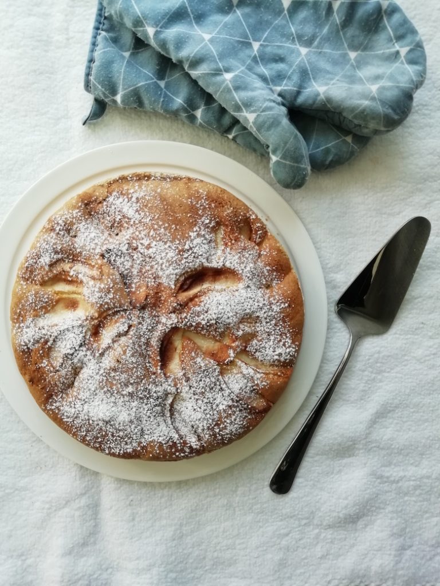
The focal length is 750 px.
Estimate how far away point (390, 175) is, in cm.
66.1
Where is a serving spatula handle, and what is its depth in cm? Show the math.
Position in the image: (307, 432)
Edges: (275, 492), (356, 337)
Size in pixels = √((356 − 275)² + (492 − 337)²) = 175 px
Actual size ≈ 15.2 cm
Depth = focal length × actual size ÷ size in pixels = 750 × 15.2 ÷ 175 = 65.1 cm
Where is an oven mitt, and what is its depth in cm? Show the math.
Position in the image: (185, 95)
Edges: (89, 55), (351, 156)
Size in pixels = √((351 − 89)² + (156 − 55)²) = 281 px
Actual size ≈ 23.9 cm
Depth = focal length × actual size ÷ size in pixels = 750 × 23.9 ÷ 281 = 63.8 cm
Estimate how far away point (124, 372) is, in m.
0.591
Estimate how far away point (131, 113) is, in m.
0.657
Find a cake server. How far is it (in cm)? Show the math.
Position in the image: (361, 321)
Edges: (274, 490), (419, 216)
Size in pixels = √((419 − 274)² + (490 − 216)²) = 310 px
Actual size ≈ 26.9 cm
Depth = focal length × actual size ÷ size in pixels = 750 × 26.9 ÷ 310 = 65.1 cm
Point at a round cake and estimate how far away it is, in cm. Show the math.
Position in the image: (156, 318)
Edges: (15, 285), (297, 351)
Size in pixels = √((297 − 15)² + (351 − 285)²) = 290 px
Actual size ≈ 23.0 cm
Depth = focal length × actual size ÷ size in pixels = 750 × 23.0 ÷ 290 = 59.5 cm
